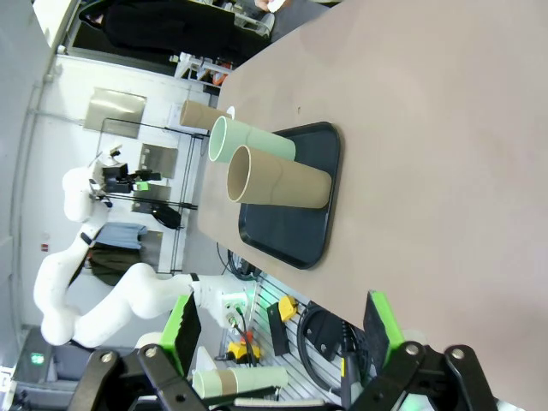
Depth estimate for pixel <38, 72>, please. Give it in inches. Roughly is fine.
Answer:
111 inches
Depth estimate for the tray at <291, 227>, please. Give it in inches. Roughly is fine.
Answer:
24 inches
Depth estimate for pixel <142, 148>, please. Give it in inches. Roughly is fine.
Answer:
151 inches
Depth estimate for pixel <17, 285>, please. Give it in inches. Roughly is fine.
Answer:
124 inches
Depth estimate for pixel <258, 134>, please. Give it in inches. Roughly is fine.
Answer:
22 inches
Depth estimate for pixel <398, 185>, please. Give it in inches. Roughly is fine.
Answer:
15 inches
